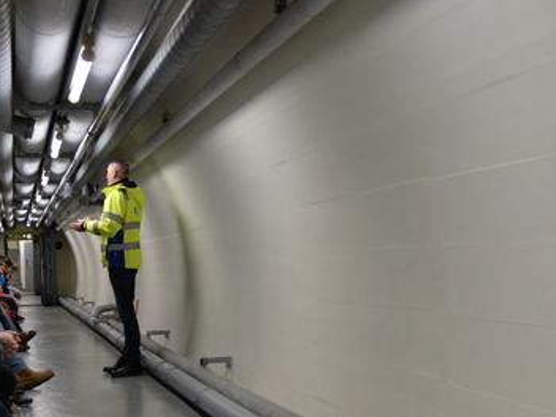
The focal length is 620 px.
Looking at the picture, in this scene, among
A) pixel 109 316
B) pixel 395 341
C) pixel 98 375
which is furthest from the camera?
pixel 109 316

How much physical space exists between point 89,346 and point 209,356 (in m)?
2.78

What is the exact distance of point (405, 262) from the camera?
8.20 ft

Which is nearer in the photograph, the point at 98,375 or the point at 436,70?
the point at 436,70

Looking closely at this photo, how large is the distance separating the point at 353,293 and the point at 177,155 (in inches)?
108

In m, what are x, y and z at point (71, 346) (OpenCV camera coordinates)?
(-2.45, 1.64, 6.92)

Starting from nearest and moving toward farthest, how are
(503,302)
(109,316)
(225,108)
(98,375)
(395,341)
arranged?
(503,302), (395,341), (225,108), (98,375), (109,316)

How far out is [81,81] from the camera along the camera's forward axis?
16.6 ft

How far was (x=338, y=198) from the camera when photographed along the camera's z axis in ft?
9.64

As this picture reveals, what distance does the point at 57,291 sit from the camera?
1396 cm

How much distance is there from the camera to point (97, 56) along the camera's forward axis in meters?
4.86

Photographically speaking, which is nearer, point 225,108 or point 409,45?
point 409,45

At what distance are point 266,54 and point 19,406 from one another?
2742mm

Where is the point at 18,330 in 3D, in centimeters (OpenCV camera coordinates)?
(-242, 114, 539)

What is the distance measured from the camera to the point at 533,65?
1910 mm

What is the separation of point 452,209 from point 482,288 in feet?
0.97

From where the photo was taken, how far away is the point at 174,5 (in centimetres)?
429

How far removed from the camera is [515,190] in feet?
6.51

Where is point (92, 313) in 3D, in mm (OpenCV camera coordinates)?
(-2756, 1556, 8709)

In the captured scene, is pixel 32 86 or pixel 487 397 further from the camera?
pixel 32 86

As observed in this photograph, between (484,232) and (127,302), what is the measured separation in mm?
3750

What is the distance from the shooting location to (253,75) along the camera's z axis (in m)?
3.68

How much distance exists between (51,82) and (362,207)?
3915mm
